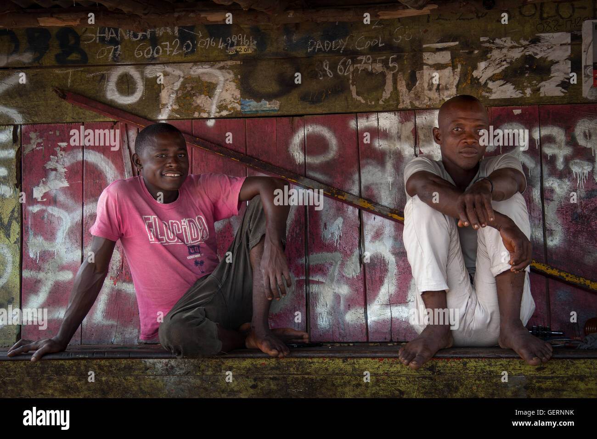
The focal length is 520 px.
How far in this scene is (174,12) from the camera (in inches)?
124

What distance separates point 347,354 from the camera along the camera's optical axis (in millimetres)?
2439

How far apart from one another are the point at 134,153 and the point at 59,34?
44.8 inches

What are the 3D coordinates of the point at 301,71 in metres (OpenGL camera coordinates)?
(0.02, 0.95, -3.38)

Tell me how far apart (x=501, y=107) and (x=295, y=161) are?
4.31 feet

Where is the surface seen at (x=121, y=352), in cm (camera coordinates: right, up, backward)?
(-87, -65, -258)

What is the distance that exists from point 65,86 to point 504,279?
2.93m

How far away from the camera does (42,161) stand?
3436 millimetres

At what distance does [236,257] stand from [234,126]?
988 millimetres

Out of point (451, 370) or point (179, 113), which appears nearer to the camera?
point (451, 370)

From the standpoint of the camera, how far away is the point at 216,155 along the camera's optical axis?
340 cm

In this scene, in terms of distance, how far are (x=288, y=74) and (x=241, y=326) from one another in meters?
1.63

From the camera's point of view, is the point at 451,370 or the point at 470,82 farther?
the point at 470,82

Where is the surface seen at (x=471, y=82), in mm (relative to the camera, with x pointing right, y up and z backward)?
(1077, 852, -3262)

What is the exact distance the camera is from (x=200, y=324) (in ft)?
7.93

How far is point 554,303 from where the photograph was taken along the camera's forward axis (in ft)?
10.4

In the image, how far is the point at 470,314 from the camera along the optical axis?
2.46m

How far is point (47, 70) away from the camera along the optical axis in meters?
3.47

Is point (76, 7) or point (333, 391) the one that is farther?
point (76, 7)

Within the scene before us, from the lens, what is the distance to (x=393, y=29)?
3.33 meters

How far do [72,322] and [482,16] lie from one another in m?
2.98
